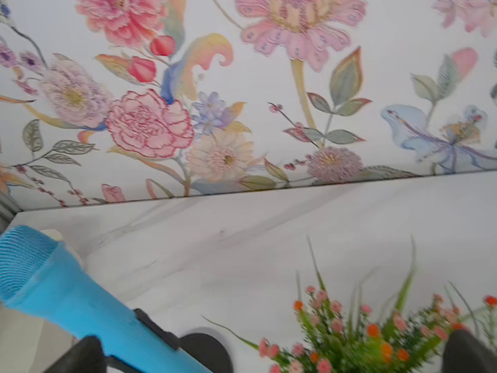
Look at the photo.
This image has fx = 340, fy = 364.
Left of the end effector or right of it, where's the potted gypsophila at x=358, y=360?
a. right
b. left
a.
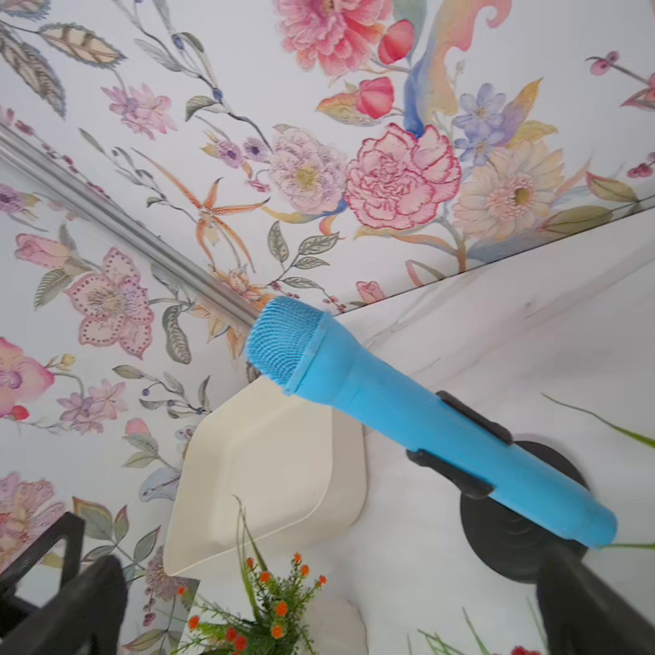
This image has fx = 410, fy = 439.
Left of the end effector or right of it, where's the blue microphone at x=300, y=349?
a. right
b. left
b.
